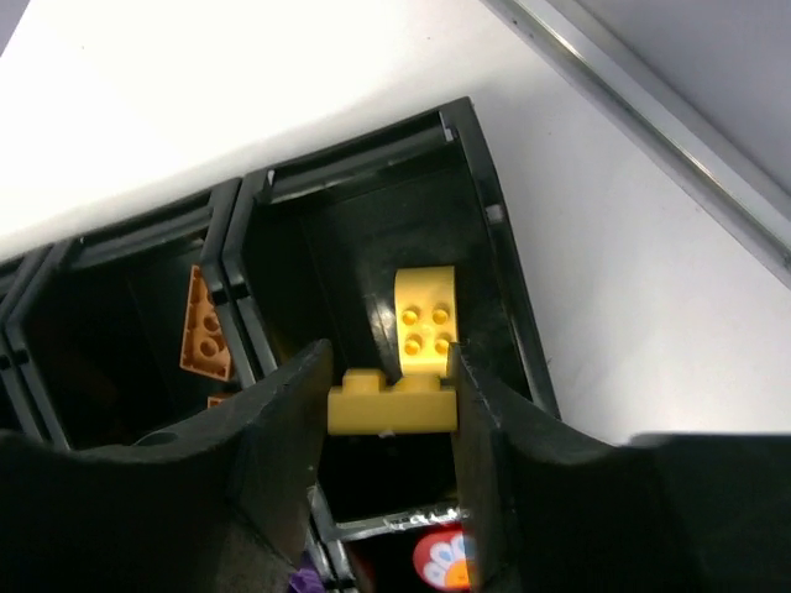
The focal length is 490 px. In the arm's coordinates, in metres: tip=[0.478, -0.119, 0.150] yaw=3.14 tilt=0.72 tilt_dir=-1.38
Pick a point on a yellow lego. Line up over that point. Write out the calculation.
Yellow lego: at (427, 328)
Where the gripper would land: (432, 293)
Gap right in the image ≈ -0.002 m
Gap up in the image ≈ -0.018 m
Image right, in the arm's axes = (cos(yaw), sin(yaw)) = (cos(3.14), sin(3.14)) = (-1.000, 0.002)
Image up, in the arm's axes = (-sin(yaw), cos(yaw)) = (-0.002, -1.000)
Move = gap right × image right + gap up × image up = -0.002 × (-1.000, 0.002) + (-0.018) × (-0.002, -1.000) = (0.002, 0.018) m
New position = tip + move = (0.478, -0.119) + (0.002, 0.018) = (0.480, -0.101) m
Length of the move = √(0.002² + 0.018²) = 0.018 m
Already lined up (within 0.02 m)? 0.018 < 0.02, so yes
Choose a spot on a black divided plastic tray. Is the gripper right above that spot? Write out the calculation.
Black divided plastic tray: at (94, 326)
Where the gripper would land: (432, 293)
Gap right in the image ≈ -0.186 m
Gap up in the image ≈ -0.019 m
Image right, in the arm's axes = (cos(yaw), sin(yaw)) = (cos(3.14), sin(3.14)) = (-1.000, 0.002)
Image up, in the arm's axes = (-sin(yaw), cos(yaw)) = (-0.002, -1.000)
Move = gap right × image right + gap up × image up = -0.186 × (-1.000, 0.002) + (-0.019) × (-0.002, -1.000) = (0.186, 0.019) m
New position = tip + move = (0.478, -0.119) + (0.186, 0.019) = (0.664, -0.100) m
Length of the move = √(0.186² + 0.019²) = 0.187 m
Lined up (within 0.02 m)? 0.187 ≥ 0.02, so no
